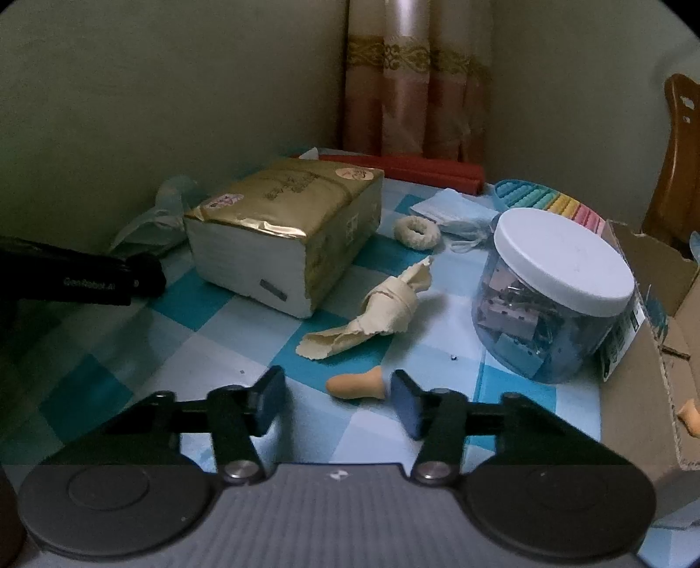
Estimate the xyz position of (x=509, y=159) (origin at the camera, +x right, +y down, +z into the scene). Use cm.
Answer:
(56.0, -47.0, 91.1)

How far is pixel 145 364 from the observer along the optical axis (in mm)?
165

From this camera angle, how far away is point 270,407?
0.119 metres

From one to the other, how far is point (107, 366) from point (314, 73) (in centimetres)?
53.3

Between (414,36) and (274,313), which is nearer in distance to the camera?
(274,313)

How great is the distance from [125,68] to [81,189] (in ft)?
0.389

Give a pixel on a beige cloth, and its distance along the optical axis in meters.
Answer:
(376, 309), 0.181 meters

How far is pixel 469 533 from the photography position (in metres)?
0.041

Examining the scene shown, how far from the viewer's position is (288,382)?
0.537ft

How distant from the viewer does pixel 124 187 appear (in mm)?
251

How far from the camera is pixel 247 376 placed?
6.51 inches

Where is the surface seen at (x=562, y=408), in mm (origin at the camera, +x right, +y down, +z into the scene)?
(127, 62, 149)

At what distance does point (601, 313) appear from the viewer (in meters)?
0.125

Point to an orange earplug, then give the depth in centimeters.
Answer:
[357, 384], 15.1 centimeters

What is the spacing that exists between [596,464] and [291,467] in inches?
2.77

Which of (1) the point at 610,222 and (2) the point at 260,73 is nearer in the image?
(1) the point at 610,222

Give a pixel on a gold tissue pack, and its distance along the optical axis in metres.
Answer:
(284, 227), 0.172 metres

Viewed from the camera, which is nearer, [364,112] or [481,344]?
[481,344]

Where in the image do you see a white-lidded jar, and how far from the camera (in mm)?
(555, 292), 132 mm

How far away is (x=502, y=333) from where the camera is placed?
17.1cm

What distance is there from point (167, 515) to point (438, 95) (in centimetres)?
64.3
